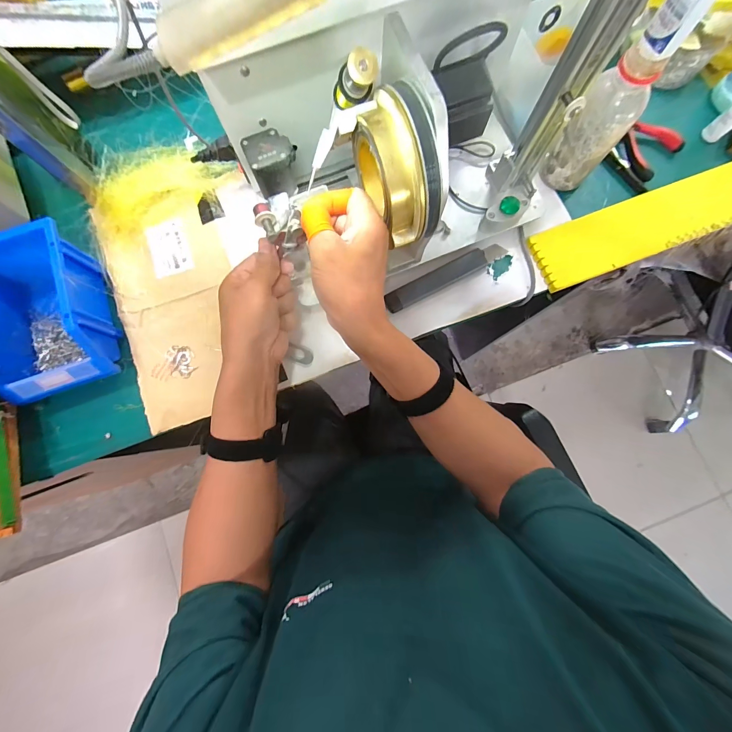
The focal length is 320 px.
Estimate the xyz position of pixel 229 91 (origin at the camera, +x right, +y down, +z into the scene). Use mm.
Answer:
(-129, -259, 304)

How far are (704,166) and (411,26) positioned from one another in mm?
457

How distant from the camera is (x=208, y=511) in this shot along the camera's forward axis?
1.014 feet

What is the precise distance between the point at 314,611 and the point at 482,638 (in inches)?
5.14

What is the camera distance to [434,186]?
0.25m

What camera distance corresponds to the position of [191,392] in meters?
0.40

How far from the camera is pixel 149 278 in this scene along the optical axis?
1.386 feet

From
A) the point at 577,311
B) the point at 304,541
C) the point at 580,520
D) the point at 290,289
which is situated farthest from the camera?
the point at 577,311

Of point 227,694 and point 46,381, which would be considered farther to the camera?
point 46,381

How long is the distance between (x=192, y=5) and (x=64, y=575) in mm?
1770

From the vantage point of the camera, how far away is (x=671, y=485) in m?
0.93

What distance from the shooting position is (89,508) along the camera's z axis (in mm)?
1059

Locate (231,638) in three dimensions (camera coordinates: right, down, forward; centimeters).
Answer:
(-11.2, 22.7, 26.7)

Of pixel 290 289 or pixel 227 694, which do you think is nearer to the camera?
pixel 227 694

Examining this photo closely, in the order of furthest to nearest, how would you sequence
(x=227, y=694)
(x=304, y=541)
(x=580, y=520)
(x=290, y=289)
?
1. (x=304, y=541)
2. (x=290, y=289)
3. (x=580, y=520)
4. (x=227, y=694)

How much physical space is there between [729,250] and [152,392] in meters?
1.09

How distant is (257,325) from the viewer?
301 mm

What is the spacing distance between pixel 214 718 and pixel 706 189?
737mm

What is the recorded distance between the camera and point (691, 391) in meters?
0.90

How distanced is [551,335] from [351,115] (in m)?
1.09

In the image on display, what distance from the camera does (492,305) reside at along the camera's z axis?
16.55 inches

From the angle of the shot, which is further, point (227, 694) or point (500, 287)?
point (500, 287)

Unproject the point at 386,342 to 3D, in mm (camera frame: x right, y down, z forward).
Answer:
(17, -20, 274)
